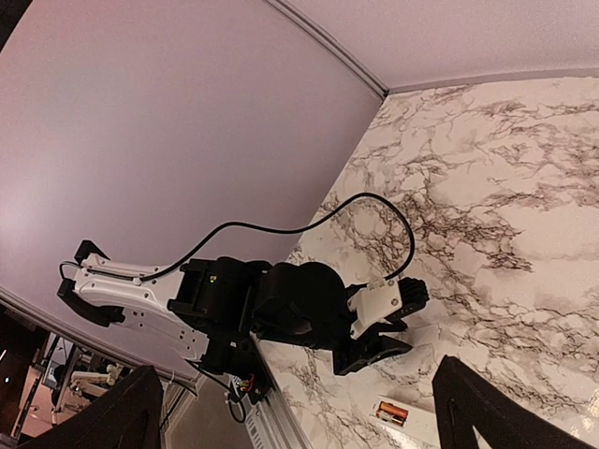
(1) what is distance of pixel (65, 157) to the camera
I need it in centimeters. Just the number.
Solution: 61.7
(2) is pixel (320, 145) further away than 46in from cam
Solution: Nope.
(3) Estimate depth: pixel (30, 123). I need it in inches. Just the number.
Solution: 22.3
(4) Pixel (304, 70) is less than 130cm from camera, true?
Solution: Yep.
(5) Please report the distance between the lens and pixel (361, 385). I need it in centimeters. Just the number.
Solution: 42.1
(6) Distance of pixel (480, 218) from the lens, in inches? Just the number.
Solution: 15.7
